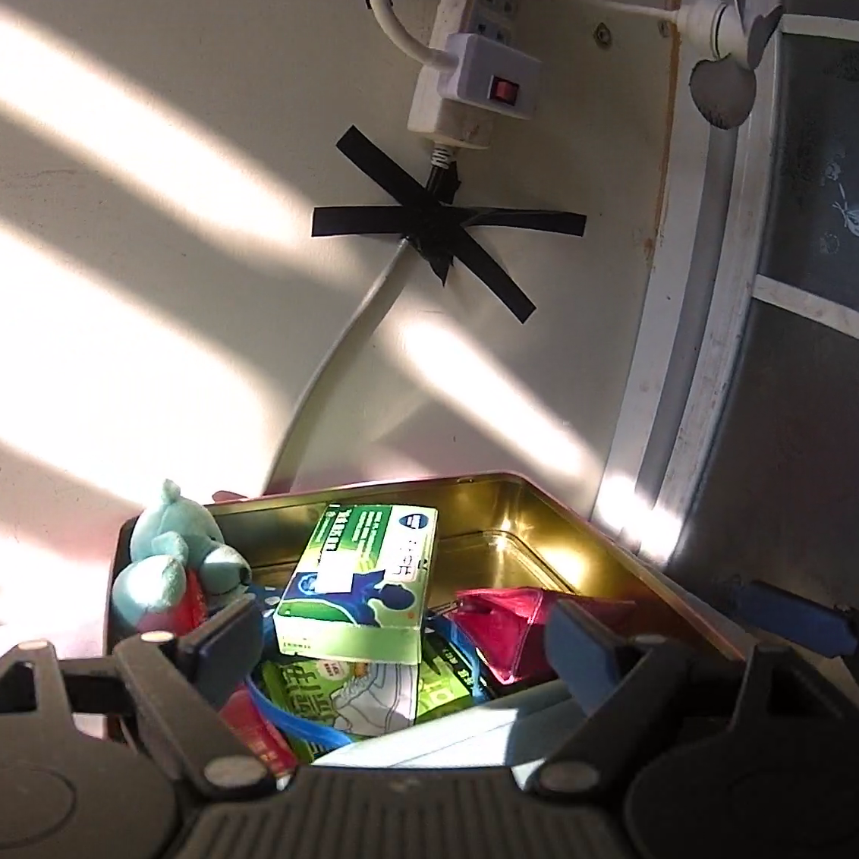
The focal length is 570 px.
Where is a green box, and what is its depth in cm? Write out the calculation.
Position in the image: (356, 590)
Endpoints: (293, 574), (425, 589)
Span in pixels = sqrt((425 - 293)^2 + (589 - 574)^2) = 133 px
True span ≈ 7.8 cm
Depth = focal length * true span / span in pixels = 570 * 7.8 / 133 = 33.4 cm
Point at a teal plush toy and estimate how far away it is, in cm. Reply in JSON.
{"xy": [166, 563], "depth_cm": 25.1}
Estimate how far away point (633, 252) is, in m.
0.463
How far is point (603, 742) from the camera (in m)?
0.066
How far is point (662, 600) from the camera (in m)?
0.310
